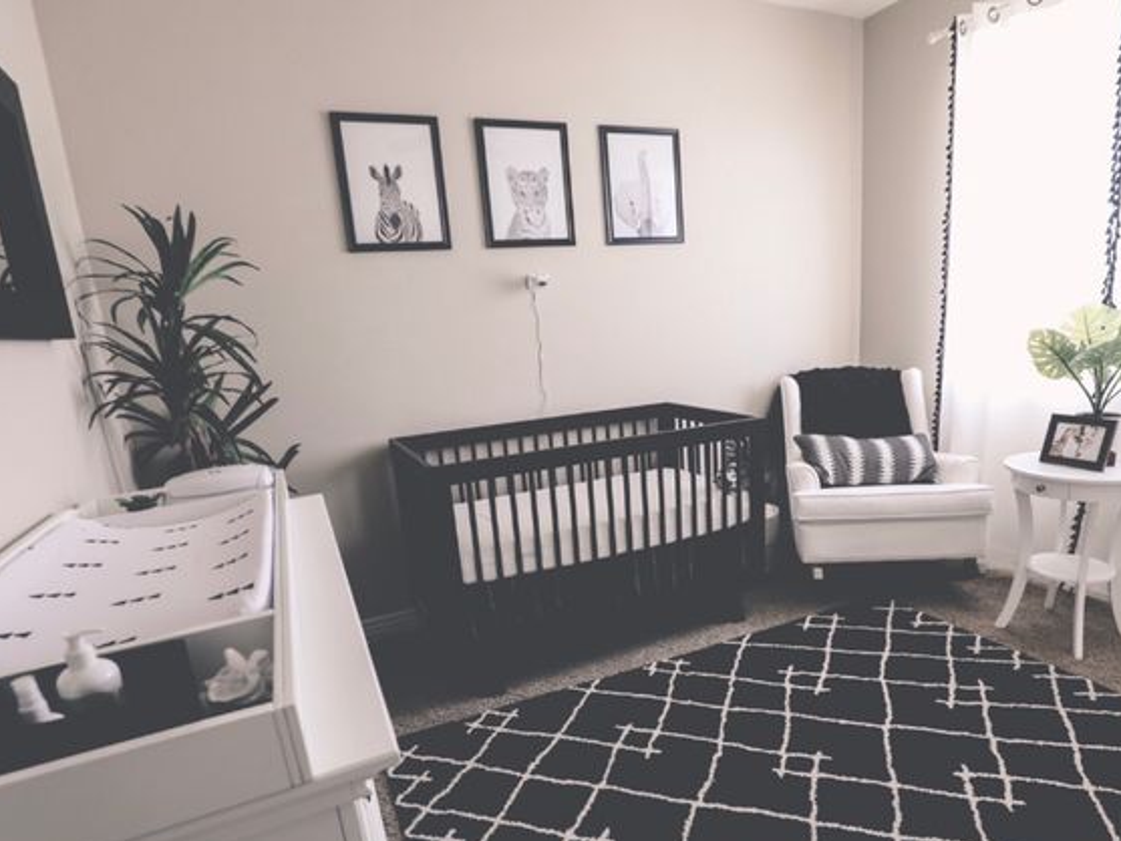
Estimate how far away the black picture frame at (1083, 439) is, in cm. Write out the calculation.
Endpoints: (1043, 442), (1113, 442)
Real span ≈ 24.7 cm
Apparent span = 1113 − 1043 = 70 px
Focal length ≈ 690 px
Distance from the camera = focal length × real span / apparent span = 690 × 24.7 / 70 = 243.5 cm
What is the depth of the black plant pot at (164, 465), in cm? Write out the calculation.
Endpoints: (132, 467), (191, 467)
Real span ≈ 20.5 cm
Apparent span = 191 − 132 = 59 px
Distance from the camera = focal length × real span / apparent span = 690 × 20.5 / 59 = 239.7 cm
